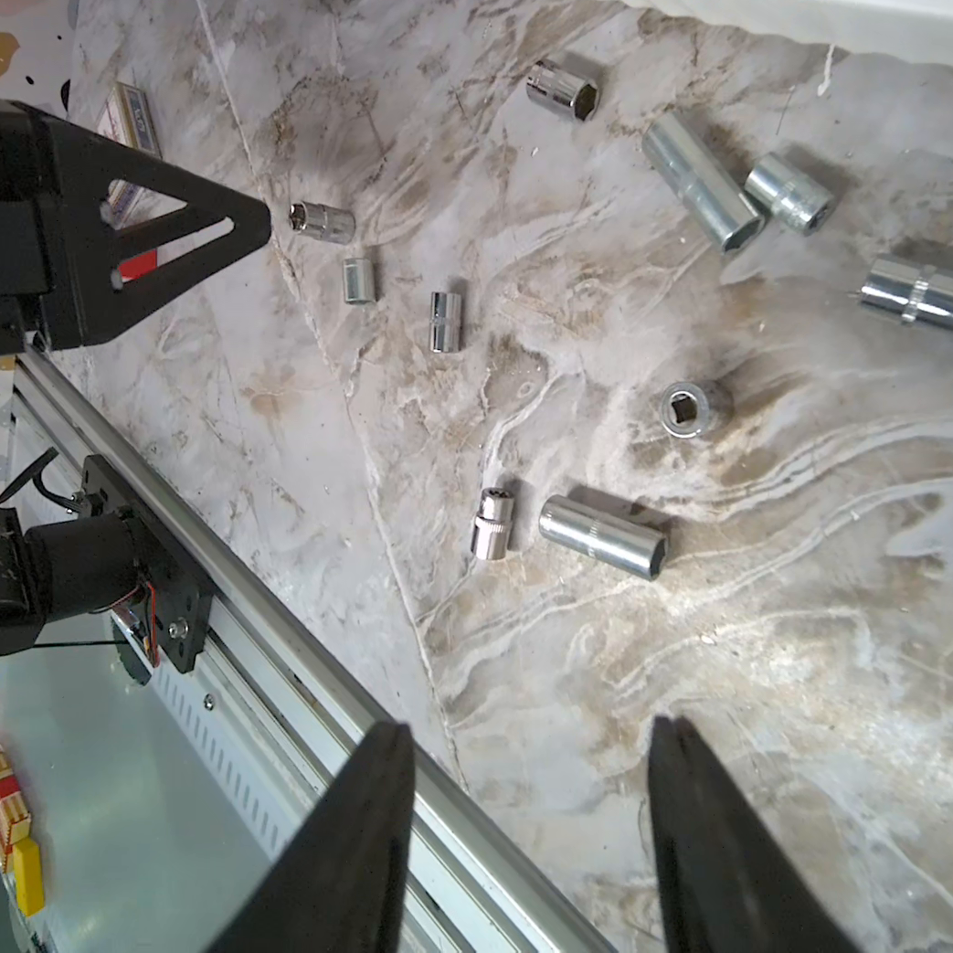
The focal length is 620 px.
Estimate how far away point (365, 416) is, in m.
0.320
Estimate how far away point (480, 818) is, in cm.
28.2
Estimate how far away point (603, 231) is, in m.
0.236
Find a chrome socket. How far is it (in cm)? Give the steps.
Location: (707, 193)
Endpoints: (651, 124), (748, 240)
Span in pixels = √((748 - 651)² + (240 - 124)²) = 151 px
True span ≈ 5.0 cm
Distance from the camera = focal length · true span / span in pixels = 620 · 5.0 / 151 = 20.5 cm
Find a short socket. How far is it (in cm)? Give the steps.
Location: (323, 224)
Endpoints: (289, 216), (354, 229)
Span in pixels = √((354 - 289)² + (229 - 216)²) = 66 px
True span ≈ 3.2 cm
Distance from the camera = focal length · true span / span in pixels = 620 · 3.2 / 66 = 30.1 cm
